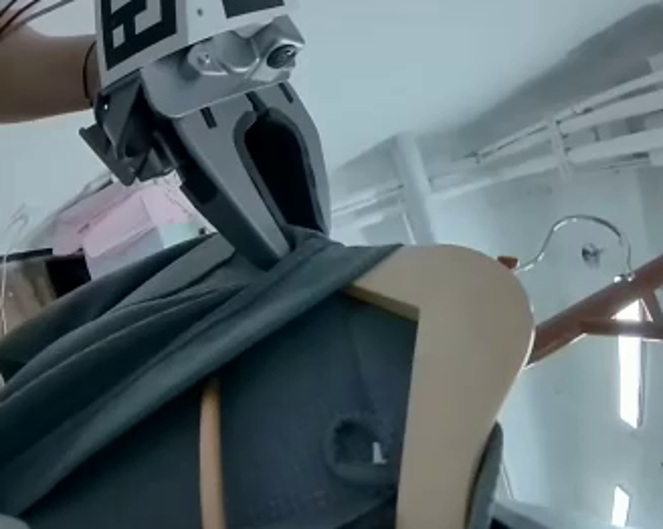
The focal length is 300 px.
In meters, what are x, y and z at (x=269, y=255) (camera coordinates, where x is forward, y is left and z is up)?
(0.168, 0.032, 0.005)

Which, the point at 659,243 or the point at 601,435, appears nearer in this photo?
the point at 659,243

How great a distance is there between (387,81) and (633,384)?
210.4 centimetres

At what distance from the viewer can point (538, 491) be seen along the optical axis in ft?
7.061

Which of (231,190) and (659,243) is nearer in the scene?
(231,190)

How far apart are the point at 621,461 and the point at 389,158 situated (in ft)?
11.002

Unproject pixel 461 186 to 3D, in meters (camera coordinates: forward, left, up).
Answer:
(1.989, -0.842, 0.564)

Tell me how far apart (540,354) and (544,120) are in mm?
1737

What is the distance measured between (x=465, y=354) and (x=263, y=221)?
11.9 cm

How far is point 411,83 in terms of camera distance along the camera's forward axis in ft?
4.844

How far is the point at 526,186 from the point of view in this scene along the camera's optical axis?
84.01 inches

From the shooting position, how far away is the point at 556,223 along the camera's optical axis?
1900mm

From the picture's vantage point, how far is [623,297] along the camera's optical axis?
193 mm

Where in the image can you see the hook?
[607,225]

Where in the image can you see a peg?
[605,301]

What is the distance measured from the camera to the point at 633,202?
4.138 feet

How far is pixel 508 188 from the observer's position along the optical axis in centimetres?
218.3

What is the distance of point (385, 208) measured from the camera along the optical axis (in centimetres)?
235.9

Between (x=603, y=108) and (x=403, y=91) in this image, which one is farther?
(x=403, y=91)
